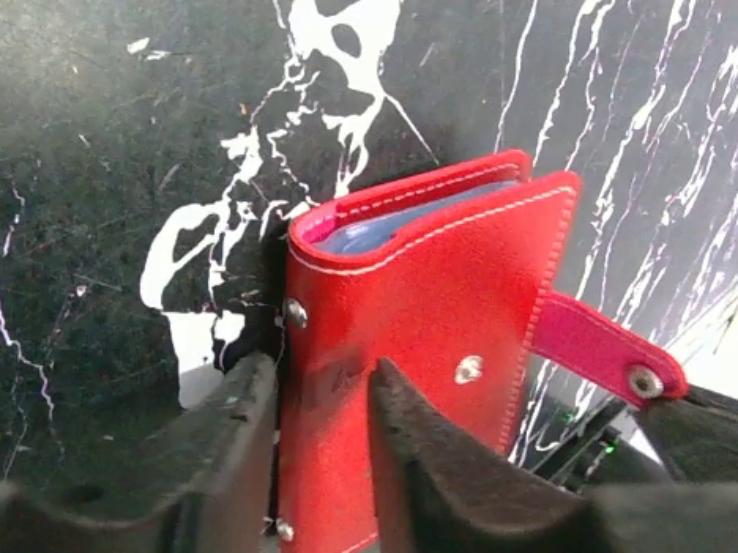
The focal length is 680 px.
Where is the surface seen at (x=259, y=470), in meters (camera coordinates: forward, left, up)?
(0.123, 0.020, -0.035)

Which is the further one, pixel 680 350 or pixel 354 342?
pixel 680 350

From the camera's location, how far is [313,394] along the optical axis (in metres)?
0.15

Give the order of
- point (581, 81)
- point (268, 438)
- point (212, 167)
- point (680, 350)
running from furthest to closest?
point (680, 350) > point (581, 81) > point (268, 438) > point (212, 167)

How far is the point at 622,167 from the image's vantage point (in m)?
0.26

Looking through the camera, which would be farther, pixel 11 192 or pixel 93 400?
pixel 93 400

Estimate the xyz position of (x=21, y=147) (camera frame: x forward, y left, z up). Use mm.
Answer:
(88, 46, 17)

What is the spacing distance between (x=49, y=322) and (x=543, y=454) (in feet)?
1.06

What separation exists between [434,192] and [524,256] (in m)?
0.03

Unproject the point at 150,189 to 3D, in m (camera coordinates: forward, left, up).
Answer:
(0.107, 0.035, 0.014)

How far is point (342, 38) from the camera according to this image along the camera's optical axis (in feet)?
0.41

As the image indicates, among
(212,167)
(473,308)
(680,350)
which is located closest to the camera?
(212,167)

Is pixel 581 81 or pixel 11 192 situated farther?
pixel 581 81

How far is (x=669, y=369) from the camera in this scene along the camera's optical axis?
0.17 m

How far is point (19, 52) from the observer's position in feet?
0.27

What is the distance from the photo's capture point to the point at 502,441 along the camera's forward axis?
0.22 metres

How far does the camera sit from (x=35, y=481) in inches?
4.52

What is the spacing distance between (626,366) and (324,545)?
93mm

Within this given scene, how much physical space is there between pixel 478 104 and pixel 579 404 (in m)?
0.26

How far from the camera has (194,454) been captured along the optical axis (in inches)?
3.38

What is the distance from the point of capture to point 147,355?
0.400ft

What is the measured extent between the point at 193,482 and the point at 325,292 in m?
0.06
